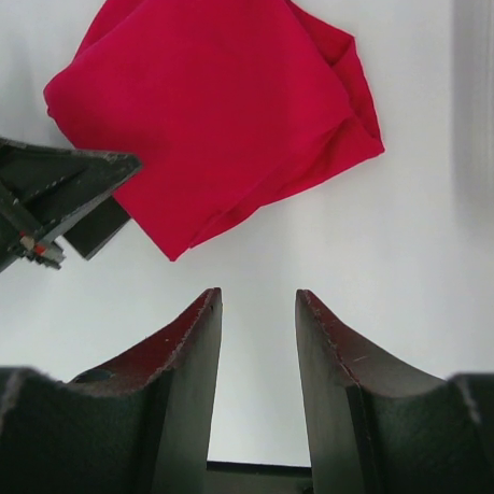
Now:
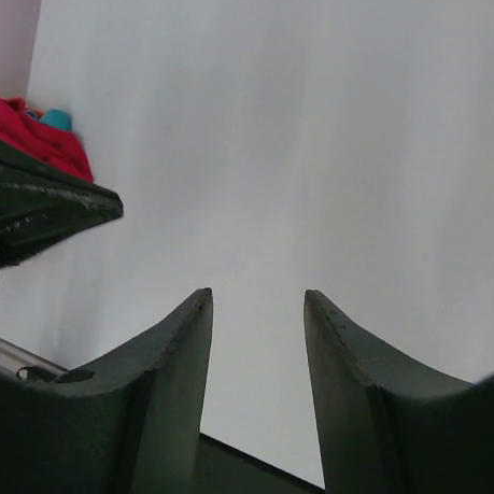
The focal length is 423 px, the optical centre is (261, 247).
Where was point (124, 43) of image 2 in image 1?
out of view
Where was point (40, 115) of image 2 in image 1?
out of view
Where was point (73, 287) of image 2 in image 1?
out of view
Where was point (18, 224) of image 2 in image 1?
moved
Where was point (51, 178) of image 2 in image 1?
moved
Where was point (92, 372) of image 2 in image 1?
on the gripper
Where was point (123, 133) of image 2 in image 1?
out of view
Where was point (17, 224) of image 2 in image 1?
moved
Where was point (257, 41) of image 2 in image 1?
out of view
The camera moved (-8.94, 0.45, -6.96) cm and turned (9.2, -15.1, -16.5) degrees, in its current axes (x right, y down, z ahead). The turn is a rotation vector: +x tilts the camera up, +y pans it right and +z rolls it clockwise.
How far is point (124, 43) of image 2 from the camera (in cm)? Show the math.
Match in image 1: out of view, so can't triangulate
Estimated depth ≈ 63.8 cm
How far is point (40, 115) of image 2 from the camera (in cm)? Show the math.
Match in image 1: out of view, so can't triangulate
Estimated depth ≈ 71.2 cm
